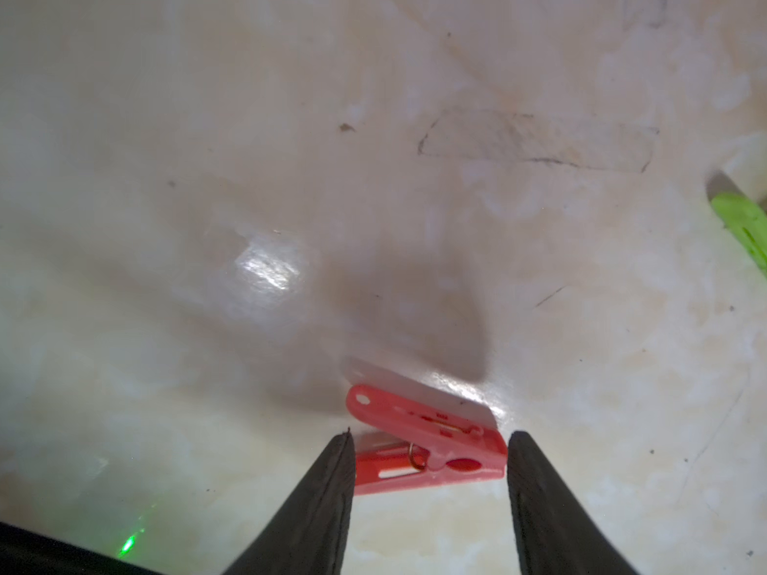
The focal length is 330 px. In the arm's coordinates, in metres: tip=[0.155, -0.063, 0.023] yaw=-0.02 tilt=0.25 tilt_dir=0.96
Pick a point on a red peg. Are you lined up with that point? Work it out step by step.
Red peg: at (385, 409)
Spot straight below the gripper: (422, 447)
Offset right in the picture ≈ -0.011 m
Offset up in the picture ≈ 0.010 m
Picture right, in the arm's axes = (cos(yaw), sin(yaw)) = (cos(-0.02), sin(-0.02)) = (1.000, -0.020)
Picture up, in the arm's axes = (-sin(yaw), cos(yaw)) = (0.020, 1.000)
Move = offset right · picture right + offset up · picture up = -0.011 · (1.000, -0.020) + 0.010 · (0.020, 1.000) = (-0.011, 0.010) m
Target = tip + move = (0.155, -0.063) + (-0.011, 0.010) = (0.144, -0.053) m
Distance to move = √((-0.011)² + 0.010²) = 0.015 m
Lined up (within 0.02 m)? 0.015 < 0.02, so yes
